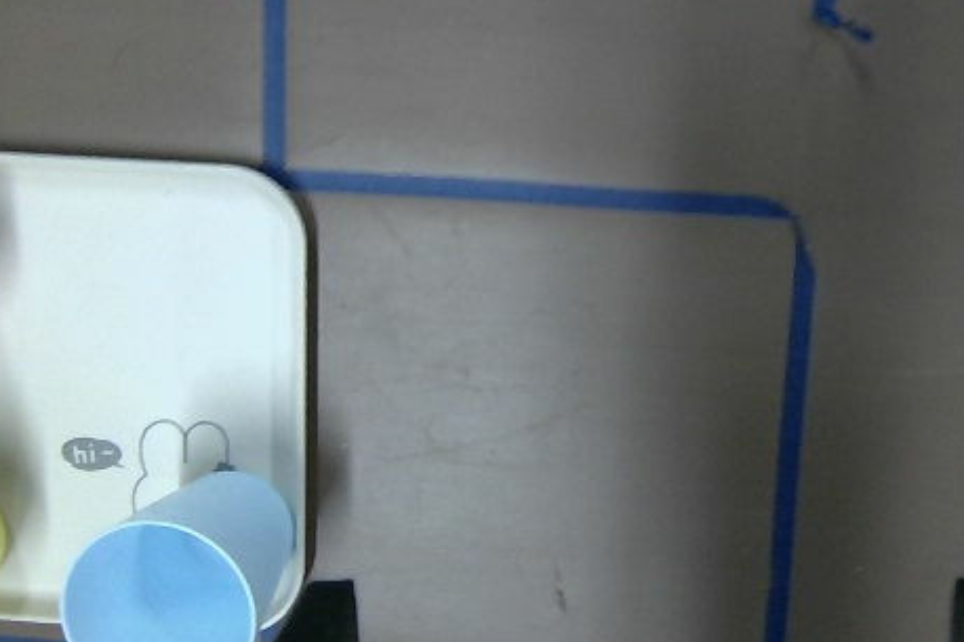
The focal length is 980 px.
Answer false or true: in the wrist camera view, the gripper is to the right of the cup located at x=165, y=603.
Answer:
True.
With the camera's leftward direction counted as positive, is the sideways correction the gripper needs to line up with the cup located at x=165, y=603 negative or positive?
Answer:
Positive.
